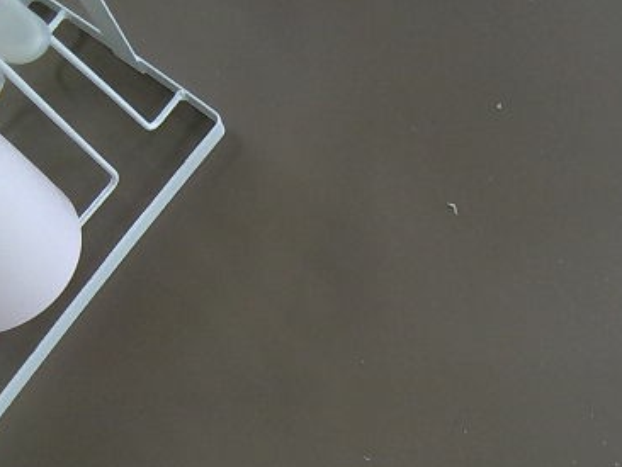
**Question:** Is the spot at pixel column 262, row 241 out past 73 cm from the camera? (yes/no)
**Answer:** no

**Question:** Does the camera see the spot at pixel column 301, row 452 at a greater distance than the spot at pixel column 303, row 5? (yes/no)
**Answer:** no

**Question:** distance camera the spot at pixel column 515, row 29
Report lengths in centimeters.
**Answer:** 44.5 cm

**Question:** Distance between the spot at pixel column 398, row 192 and the spot at pixel column 303, row 5 please
Report lengths in centimeters.
**Answer:** 12.0 cm

**Question:** depth of the spot at pixel column 153, row 160
Report lengths in centimeters.
**Answer:** 43.5 cm

**Question:** what depth is the spot at pixel column 398, row 192 at
Report lengths in centimeters.
**Answer:** 42.5 cm

